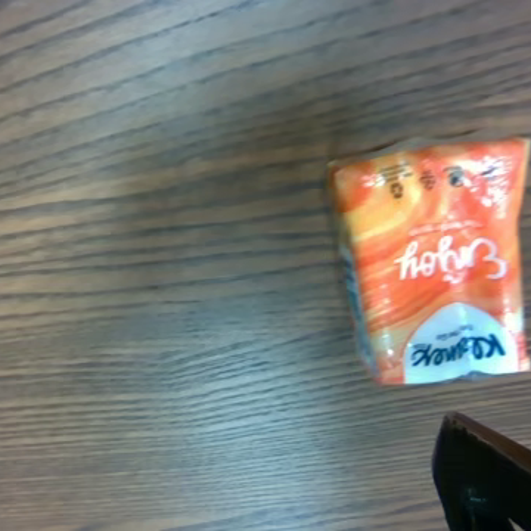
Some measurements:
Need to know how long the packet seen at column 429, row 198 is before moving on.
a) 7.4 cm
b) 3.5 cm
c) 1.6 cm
a)
